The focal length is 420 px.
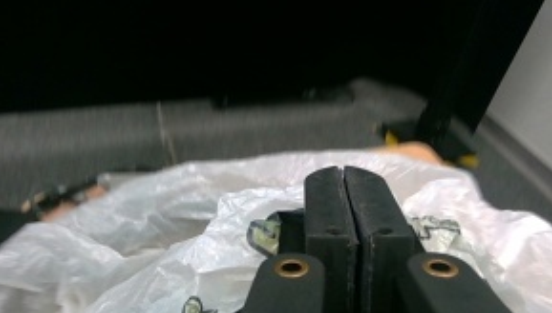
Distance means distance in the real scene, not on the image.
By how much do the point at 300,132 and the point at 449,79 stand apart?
60.0cm

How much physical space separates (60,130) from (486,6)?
1.538m

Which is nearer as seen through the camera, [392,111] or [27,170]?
[27,170]

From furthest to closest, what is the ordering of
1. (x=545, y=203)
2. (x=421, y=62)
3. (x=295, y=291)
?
1. (x=421, y=62)
2. (x=545, y=203)
3. (x=295, y=291)

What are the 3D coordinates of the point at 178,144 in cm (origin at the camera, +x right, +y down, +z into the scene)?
(-36.1, -4.5, 159.1)

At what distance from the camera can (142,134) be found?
1.619m

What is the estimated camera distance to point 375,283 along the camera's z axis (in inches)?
3.15

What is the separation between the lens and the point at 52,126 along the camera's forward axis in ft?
5.328

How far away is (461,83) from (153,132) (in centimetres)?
115.6

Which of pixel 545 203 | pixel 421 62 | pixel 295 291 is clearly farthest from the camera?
pixel 421 62

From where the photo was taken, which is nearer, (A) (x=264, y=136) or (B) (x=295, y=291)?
(B) (x=295, y=291)

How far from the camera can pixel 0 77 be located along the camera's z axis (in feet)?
4.749

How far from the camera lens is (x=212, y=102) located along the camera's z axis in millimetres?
1701

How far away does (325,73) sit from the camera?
1665mm

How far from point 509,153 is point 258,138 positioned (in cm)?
101.4

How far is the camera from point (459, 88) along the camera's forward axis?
1465 millimetres

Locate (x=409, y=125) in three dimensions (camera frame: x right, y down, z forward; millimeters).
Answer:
(555, -130, 1690)

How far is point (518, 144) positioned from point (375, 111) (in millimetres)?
600

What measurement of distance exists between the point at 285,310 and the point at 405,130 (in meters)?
1.695

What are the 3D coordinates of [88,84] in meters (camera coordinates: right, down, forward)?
(-0.658, -0.252, 1.526)

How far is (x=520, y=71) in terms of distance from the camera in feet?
5.045

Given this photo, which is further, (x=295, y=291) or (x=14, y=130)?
(x=14, y=130)

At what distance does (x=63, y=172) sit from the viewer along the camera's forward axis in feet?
4.704
